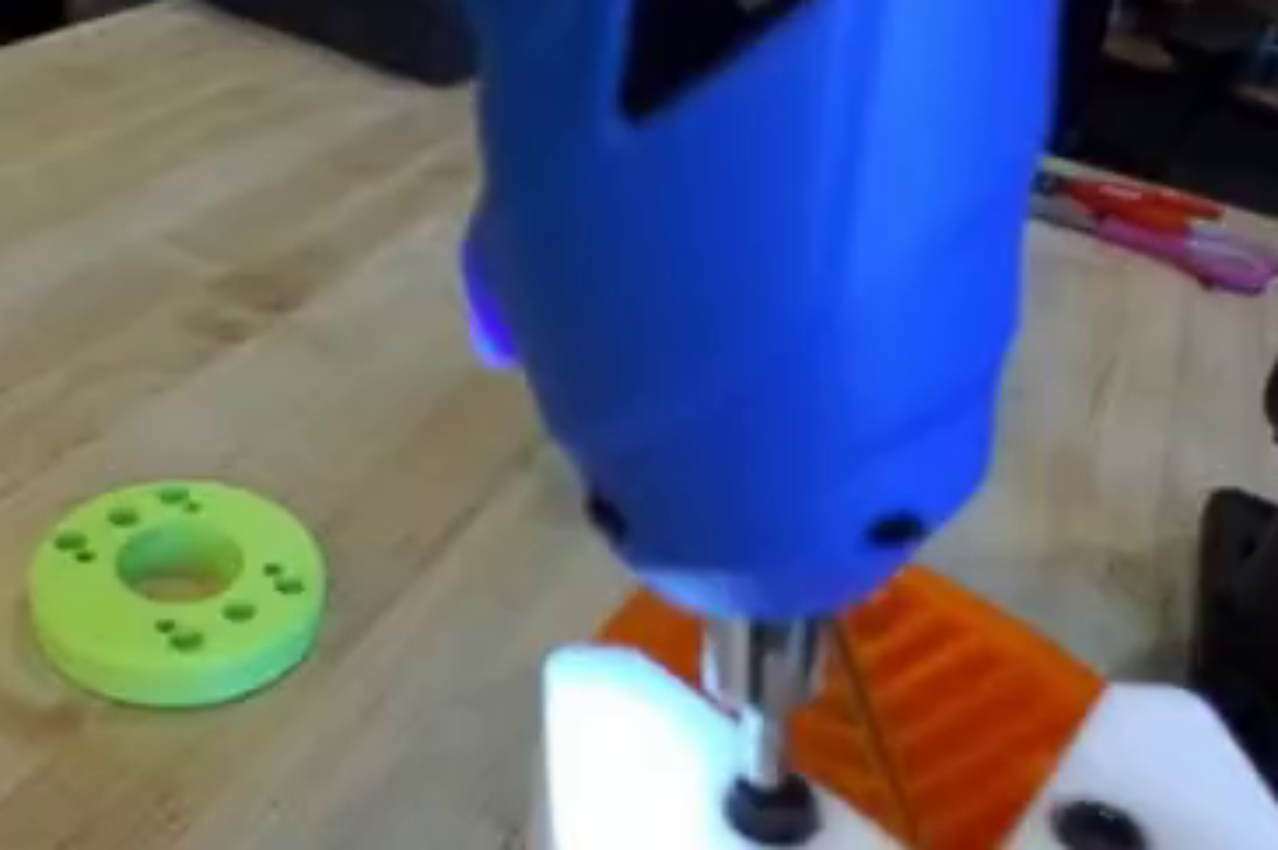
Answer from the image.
**Does the green disc fit in 4 cm of space side to side? Return a boolean.**
False

